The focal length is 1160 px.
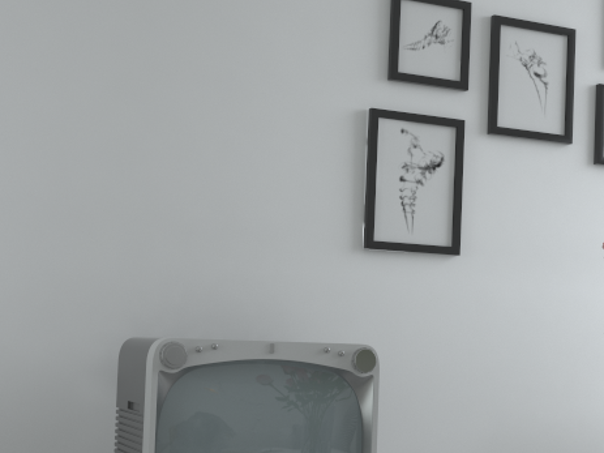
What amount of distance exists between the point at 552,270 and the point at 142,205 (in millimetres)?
975

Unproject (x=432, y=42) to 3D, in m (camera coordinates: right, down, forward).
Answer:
(0.29, -0.41, 2.60)

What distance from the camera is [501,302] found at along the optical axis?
2625mm

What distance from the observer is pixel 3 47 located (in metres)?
2.27

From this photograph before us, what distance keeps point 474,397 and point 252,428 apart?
2.49 ft

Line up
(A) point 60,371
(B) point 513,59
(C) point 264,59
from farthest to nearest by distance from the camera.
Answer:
(B) point 513,59, (C) point 264,59, (A) point 60,371

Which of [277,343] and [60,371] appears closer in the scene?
[277,343]

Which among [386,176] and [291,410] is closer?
[291,410]

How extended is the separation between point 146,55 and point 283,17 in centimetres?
31

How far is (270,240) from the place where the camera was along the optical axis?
2.43 metres

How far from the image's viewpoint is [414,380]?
2.53 m

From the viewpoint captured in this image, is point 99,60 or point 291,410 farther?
point 99,60

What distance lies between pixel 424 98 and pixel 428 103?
0.01 meters

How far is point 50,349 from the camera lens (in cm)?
225

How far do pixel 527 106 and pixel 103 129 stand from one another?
983 millimetres

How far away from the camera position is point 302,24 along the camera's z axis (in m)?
2.50

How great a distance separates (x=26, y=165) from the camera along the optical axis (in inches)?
89.2

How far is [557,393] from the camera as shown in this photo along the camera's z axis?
2661 millimetres

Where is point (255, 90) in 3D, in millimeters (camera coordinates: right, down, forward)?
(-96, -282, 2447)

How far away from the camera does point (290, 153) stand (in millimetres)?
2464

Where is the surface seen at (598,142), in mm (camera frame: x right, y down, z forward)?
(709, -201, 2739)

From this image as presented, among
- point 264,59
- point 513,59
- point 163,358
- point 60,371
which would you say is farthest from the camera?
point 513,59

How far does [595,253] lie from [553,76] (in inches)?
17.0
